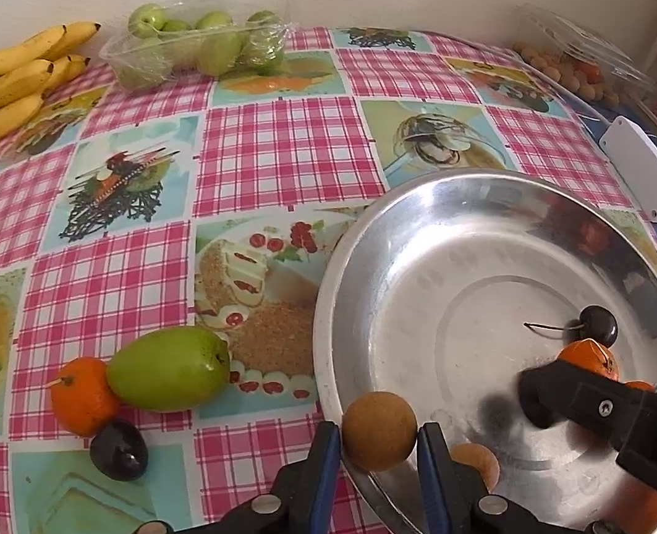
**Question:** Find which of the spot at <437, 416> and the spot at <651, 88> lies farther from the camera.
**Answer:** the spot at <651, 88>

**Question:** Find which of the spot at <311, 489> and the spot at <611, 204> lies farther from the camera.
**Answer:** the spot at <611, 204>

**Question:** Find which of the spot at <187, 357> and the spot at <320, 476> lies farther from the camera.
**Answer:** the spot at <187, 357>

